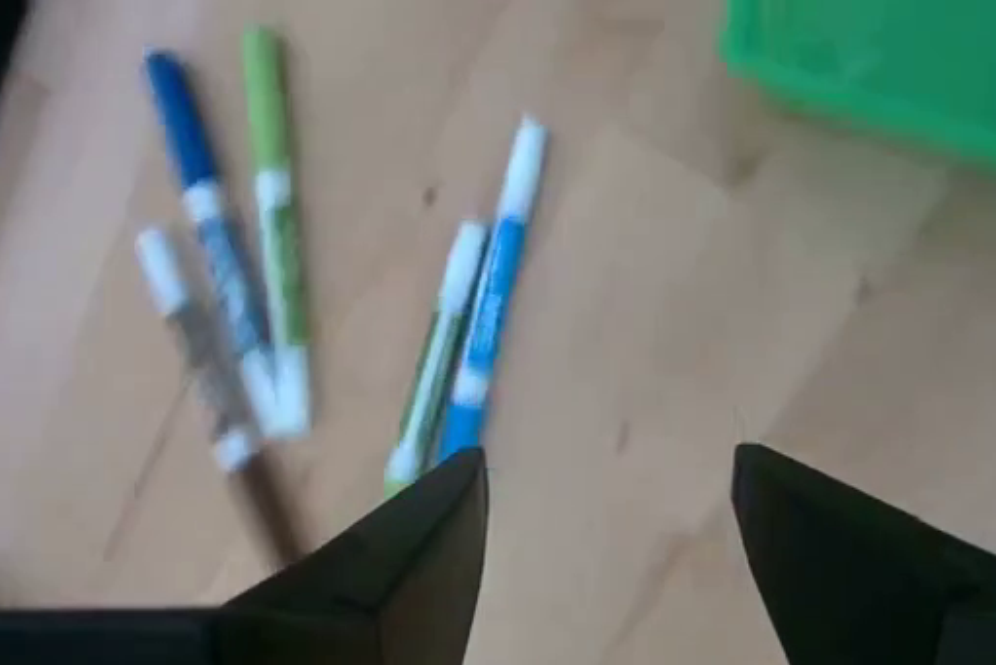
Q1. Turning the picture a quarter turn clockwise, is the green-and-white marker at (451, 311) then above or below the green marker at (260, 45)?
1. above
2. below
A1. 2. below

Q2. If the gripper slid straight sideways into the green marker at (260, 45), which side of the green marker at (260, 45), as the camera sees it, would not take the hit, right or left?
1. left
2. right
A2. 1. left

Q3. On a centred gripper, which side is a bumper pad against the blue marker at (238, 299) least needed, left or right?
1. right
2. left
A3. 1. right

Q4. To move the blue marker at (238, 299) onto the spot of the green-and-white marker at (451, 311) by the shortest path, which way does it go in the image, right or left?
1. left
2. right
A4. 2. right

